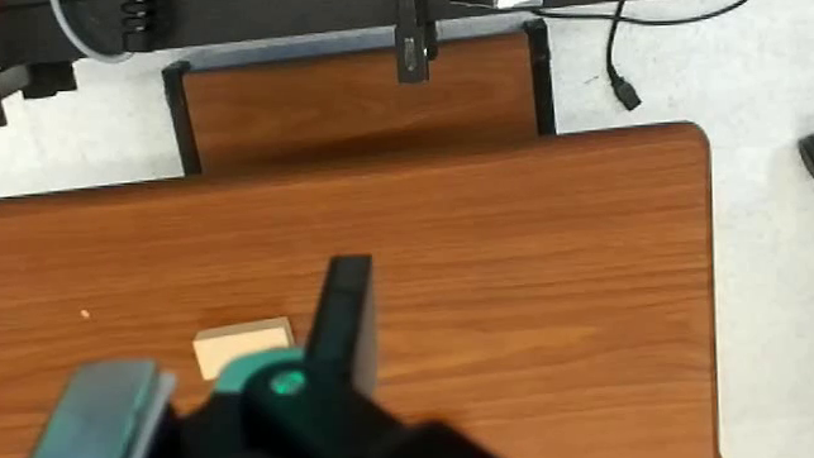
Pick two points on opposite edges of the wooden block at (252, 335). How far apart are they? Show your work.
Physical size ≈ 6.5 cm
Opposite edges: (197, 360), (287, 320)
Size in the image = √((287 - 197)² + (360 - 320)²) = 98 px
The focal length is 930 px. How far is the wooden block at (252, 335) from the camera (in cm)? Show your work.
Distance from the camera = focal length × physical size / size in the image = 930 × 6.5 / 98 = 61.7 cm
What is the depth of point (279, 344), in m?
0.596
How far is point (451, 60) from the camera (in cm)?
110.2
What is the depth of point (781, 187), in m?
1.363
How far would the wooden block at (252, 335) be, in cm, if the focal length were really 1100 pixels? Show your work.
Distance from the camera = focal length × physical size / size in the image = 1100 × 6.5 / 98 = 73.0 cm
